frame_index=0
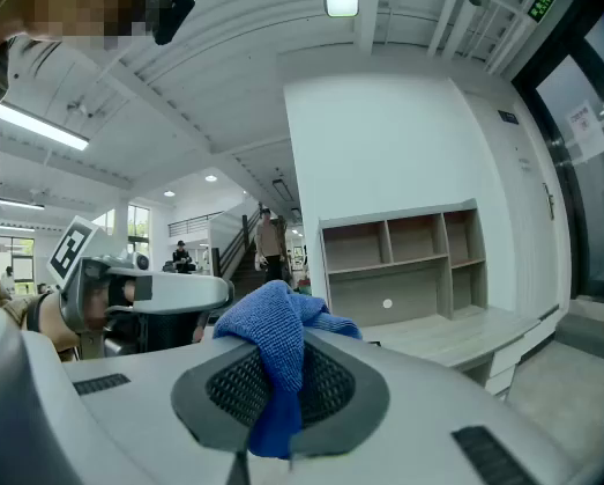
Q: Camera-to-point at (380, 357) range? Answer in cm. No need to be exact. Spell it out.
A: seven centimetres
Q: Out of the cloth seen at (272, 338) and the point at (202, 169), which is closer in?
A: the cloth seen at (272, 338)
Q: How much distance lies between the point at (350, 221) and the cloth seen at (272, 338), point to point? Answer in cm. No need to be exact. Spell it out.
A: seventy-eight centimetres
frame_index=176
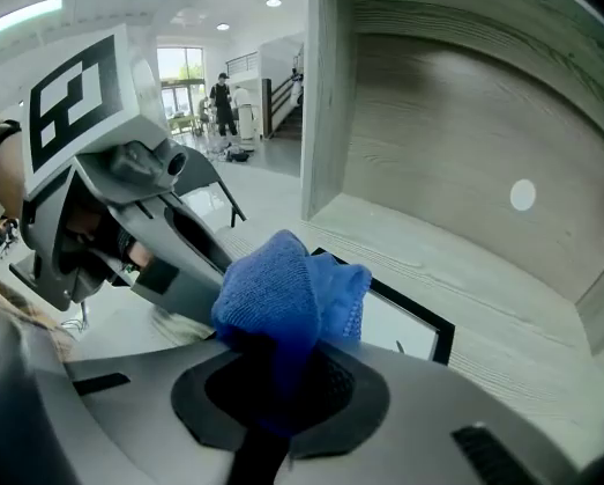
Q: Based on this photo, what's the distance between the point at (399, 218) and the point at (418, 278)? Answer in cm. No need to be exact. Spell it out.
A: thirteen centimetres
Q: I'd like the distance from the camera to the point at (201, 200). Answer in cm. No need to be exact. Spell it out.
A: one hundred forty-six centimetres
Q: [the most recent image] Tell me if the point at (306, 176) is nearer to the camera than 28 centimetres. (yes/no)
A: yes
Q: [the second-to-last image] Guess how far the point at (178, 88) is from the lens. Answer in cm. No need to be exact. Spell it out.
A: one hundred ten centimetres
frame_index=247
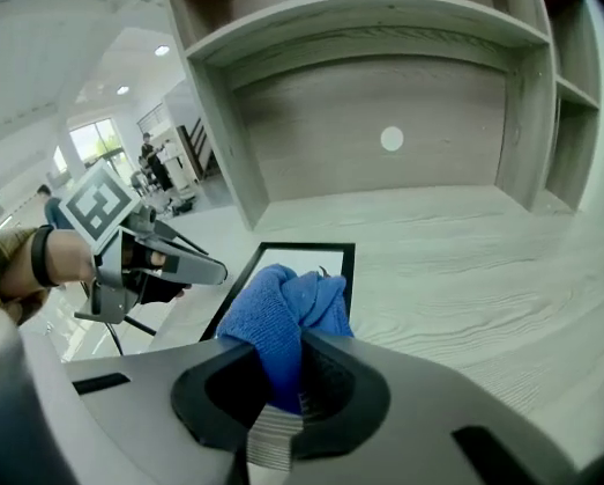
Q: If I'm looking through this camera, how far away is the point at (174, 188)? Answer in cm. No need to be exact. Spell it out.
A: three hundred eight centimetres
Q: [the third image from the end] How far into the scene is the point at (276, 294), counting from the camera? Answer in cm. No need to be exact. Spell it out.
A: ten centimetres
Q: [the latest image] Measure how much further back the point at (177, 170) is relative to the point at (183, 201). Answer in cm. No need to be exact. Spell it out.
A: seventy-eight centimetres
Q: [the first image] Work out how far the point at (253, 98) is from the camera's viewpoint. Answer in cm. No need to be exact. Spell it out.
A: one hundred fifty-two centimetres
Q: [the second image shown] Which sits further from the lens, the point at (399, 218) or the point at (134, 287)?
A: the point at (399, 218)
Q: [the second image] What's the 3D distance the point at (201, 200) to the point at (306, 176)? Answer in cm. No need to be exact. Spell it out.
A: one hundred sixty-one centimetres
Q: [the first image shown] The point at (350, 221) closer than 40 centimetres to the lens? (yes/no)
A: no
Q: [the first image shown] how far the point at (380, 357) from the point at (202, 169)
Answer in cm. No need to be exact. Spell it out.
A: two hundred eighty-eight centimetres
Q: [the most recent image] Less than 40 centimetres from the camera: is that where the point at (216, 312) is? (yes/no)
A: yes
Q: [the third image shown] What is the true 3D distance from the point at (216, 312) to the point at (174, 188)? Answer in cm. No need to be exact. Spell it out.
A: four hundred eight centimetres
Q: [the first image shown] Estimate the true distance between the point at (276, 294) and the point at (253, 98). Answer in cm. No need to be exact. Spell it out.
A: two hundred nineteen centimetres
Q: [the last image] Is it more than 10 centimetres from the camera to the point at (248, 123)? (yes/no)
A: yes
